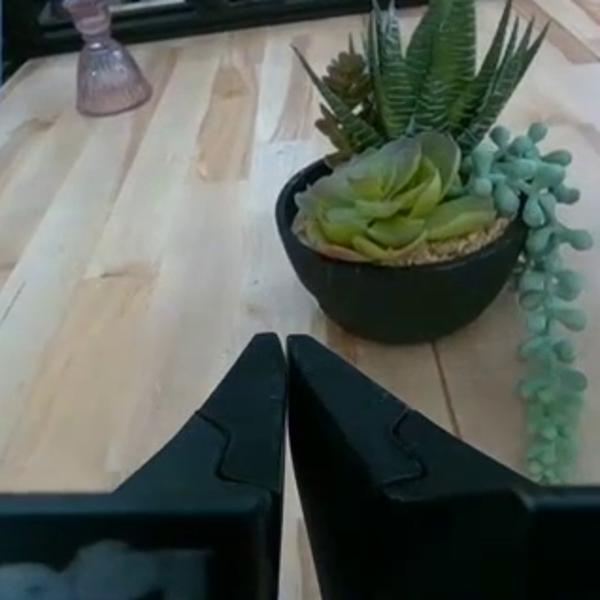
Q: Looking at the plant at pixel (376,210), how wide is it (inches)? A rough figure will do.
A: roughly 2 in
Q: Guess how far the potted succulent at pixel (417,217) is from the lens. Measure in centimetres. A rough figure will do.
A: Around 22 cm.
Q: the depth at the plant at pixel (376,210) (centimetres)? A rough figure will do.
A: Depth: 22 cm.
